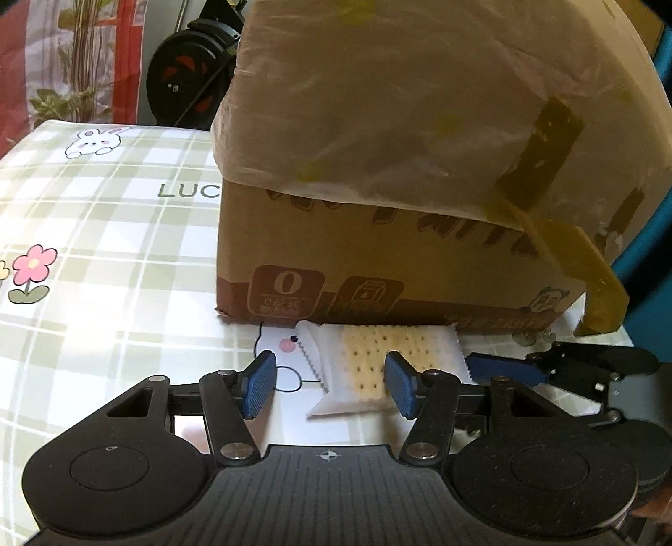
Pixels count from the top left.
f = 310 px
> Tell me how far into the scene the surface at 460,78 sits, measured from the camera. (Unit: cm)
I'd say 8.5 cm.
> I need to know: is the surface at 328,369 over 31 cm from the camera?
no
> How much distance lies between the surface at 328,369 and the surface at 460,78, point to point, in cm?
Roughly 14.6 cm.
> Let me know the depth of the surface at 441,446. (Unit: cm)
6.2 cm or so.
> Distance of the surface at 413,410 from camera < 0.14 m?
yes
